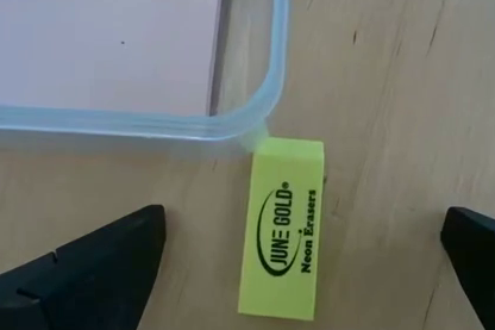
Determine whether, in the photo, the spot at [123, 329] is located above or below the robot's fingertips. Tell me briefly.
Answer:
In the photo, the spot at [123, 329] is below the robot's fingertips.
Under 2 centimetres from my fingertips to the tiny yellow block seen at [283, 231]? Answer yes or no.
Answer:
Yes
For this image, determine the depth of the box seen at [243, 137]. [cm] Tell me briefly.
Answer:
11.1 centimetres or so.
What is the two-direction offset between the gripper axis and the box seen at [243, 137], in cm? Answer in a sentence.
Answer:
Slide 1.7 centimetres left and 2.4 centimetres up.
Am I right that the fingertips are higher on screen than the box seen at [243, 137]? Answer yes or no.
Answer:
No.
